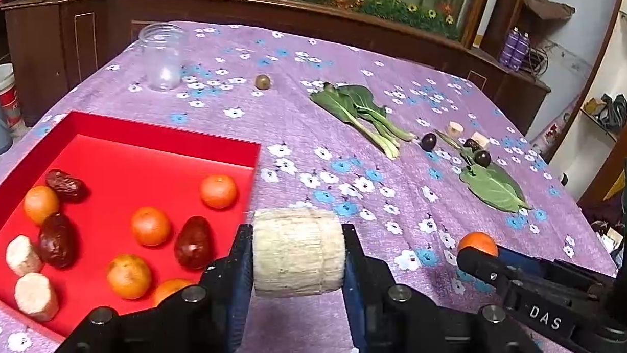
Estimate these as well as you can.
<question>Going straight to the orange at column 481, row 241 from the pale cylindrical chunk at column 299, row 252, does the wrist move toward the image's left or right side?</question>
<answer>right</answer>
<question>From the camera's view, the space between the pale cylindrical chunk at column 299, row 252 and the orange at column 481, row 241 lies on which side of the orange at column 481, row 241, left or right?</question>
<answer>left</answer>
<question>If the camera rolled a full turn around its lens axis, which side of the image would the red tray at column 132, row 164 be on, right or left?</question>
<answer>left</answer>
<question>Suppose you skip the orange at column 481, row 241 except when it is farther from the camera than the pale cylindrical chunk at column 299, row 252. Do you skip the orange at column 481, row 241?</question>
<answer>no</answer>
